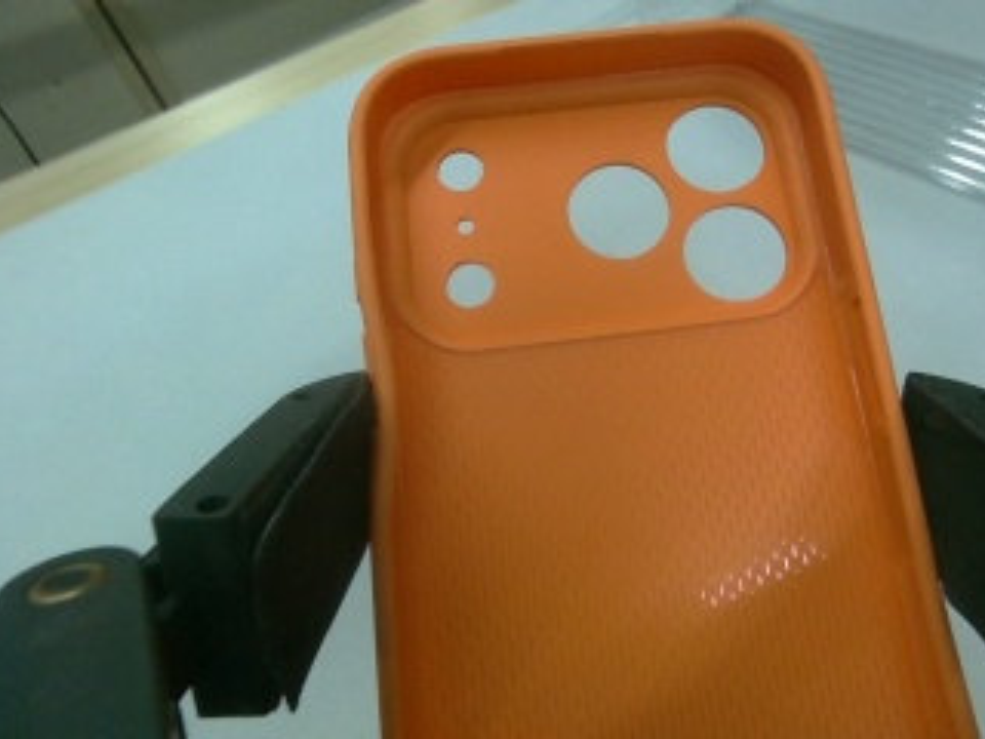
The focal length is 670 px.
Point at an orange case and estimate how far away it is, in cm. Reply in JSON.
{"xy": [657, 577], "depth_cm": 8.7}
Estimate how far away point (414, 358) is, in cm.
9.4
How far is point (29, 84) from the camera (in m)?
1.127
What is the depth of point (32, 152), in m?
1.178
